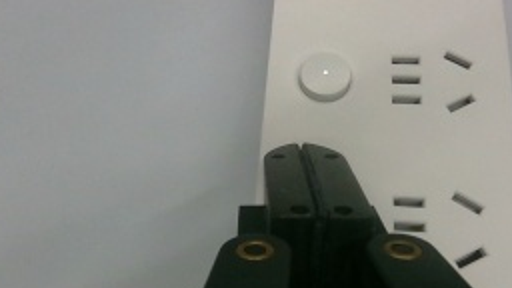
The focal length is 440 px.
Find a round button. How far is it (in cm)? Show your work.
Location: (325, 75)
Opposite edges: (299, 77), (351, 77)
Apparent size = 351 - 299 = 52 px
Real size ~ 1.5 cm
Depth = focal length * real size / apparent size = 440 * 1.5 / 52 = 12.7 cm
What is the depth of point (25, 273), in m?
0.15
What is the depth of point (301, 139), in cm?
12.0
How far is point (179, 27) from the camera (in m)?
0.17
